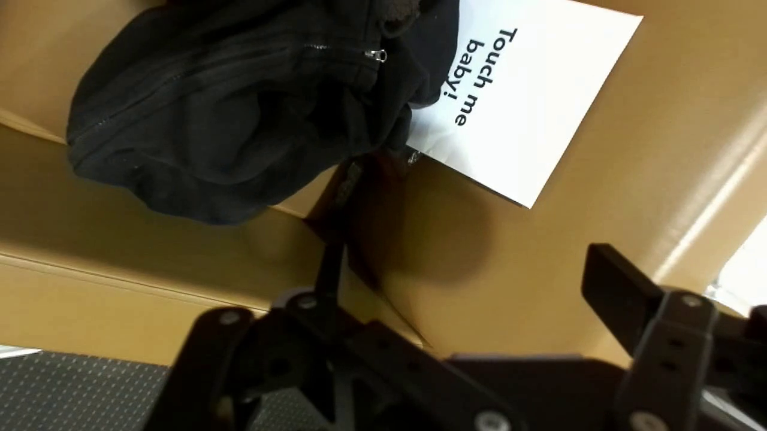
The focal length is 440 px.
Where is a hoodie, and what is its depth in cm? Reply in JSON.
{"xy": [239, 114], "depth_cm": 40.1}
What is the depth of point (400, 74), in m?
0.486
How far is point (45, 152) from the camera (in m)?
0.502
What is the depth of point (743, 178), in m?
0.433
